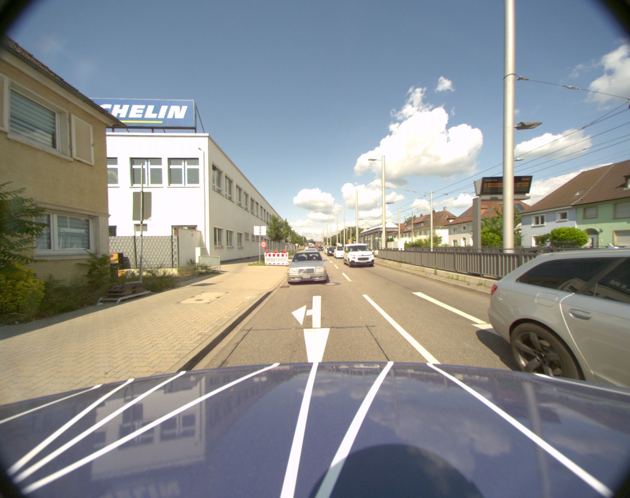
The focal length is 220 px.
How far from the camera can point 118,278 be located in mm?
7360

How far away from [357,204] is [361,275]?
19.4 meters

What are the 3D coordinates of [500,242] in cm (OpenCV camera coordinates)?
(2723, -133, 3274)

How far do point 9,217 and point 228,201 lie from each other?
55.0ft

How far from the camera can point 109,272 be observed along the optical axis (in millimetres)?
7590

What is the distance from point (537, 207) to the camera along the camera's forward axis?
31.7m

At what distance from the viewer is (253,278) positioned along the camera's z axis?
1175cm

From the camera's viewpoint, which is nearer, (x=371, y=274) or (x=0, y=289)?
(x=0, y=289)

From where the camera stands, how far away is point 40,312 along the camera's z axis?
4735 millimetres

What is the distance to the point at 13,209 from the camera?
4.98 meters

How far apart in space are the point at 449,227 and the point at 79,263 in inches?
2538

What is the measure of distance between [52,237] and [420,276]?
13241 mm

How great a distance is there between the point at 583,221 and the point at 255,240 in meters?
40.7

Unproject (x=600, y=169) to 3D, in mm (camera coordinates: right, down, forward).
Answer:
(35936, -10391, 27976)

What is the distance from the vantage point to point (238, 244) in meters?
23.9

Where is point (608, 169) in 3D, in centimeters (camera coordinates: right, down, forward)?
(3542, -986, 2680)

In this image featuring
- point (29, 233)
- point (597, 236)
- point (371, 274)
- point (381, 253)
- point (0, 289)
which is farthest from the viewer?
point (597, 236)

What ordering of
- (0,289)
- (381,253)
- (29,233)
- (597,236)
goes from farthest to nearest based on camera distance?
1. (597,236)
2. (381,253)
3. (29,233)
4. (0,289)

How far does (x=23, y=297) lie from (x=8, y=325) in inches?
21.2

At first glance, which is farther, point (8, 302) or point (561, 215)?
point (561, 215)

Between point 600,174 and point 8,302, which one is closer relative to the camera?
point 8,302

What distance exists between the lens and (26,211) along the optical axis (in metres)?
5.52

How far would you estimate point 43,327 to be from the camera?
4.42 m
